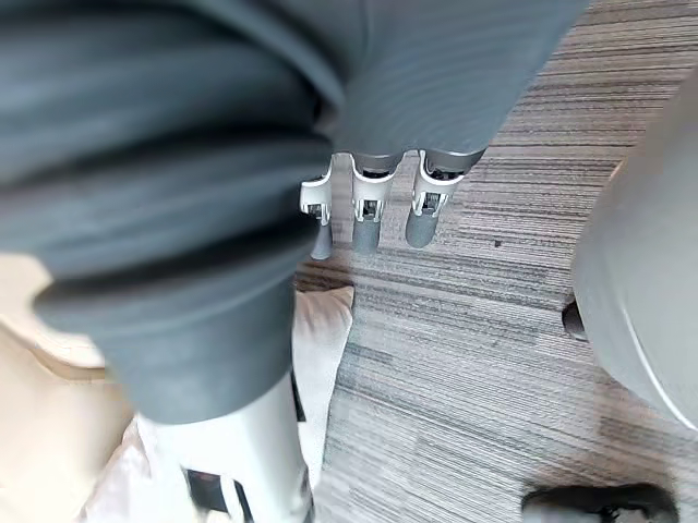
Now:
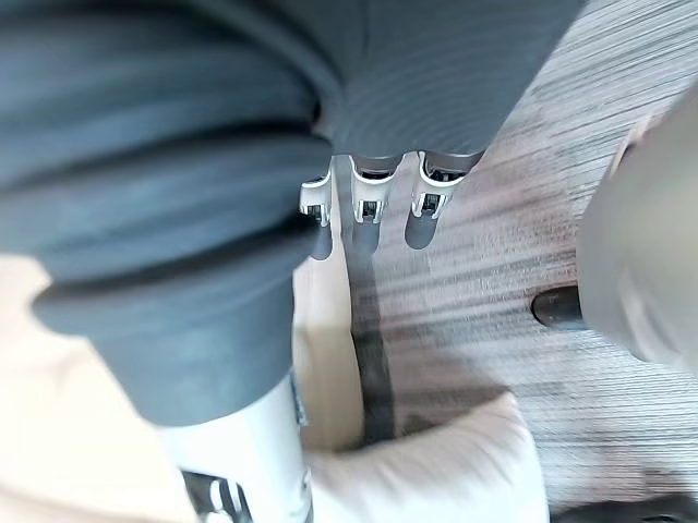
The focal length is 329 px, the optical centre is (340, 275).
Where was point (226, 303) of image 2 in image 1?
on the gripper
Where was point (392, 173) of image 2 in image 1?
on the gripper
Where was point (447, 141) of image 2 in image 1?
on the gripper
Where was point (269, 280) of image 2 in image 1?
on the gripper
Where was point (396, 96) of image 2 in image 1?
on the gripper
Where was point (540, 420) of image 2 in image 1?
[359, 371]
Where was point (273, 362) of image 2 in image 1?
on the gripper
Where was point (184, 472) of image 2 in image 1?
on the gripper
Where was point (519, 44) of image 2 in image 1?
on the gripper
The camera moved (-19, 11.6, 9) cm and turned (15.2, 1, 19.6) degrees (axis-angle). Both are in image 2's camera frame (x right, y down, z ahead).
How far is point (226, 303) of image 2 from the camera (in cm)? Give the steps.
In image 1: it moves with the camera, so can't triangulate
Depth ≈ 5.7 cm
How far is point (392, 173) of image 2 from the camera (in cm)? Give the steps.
In image 1: it moves with the camera, so can't triangulate
Depth ≈ 14.2 cm
